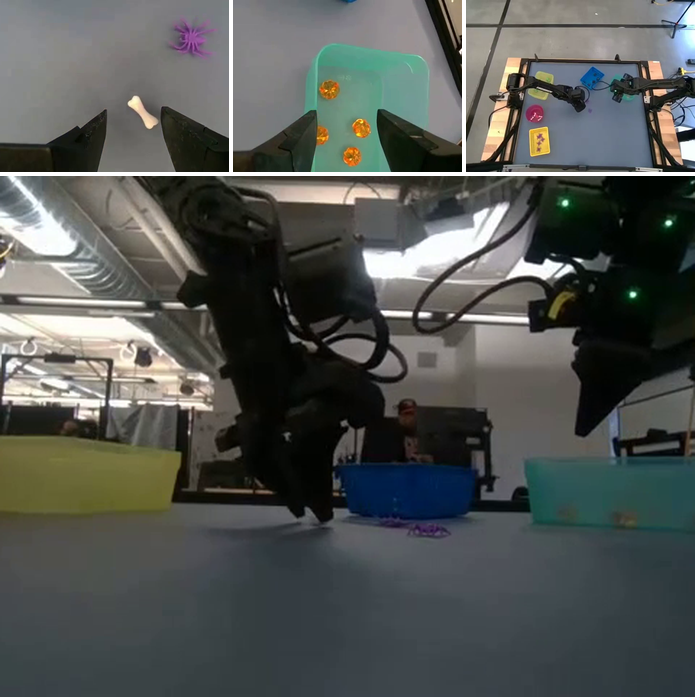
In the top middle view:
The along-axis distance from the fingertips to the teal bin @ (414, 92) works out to 0.08 meters.
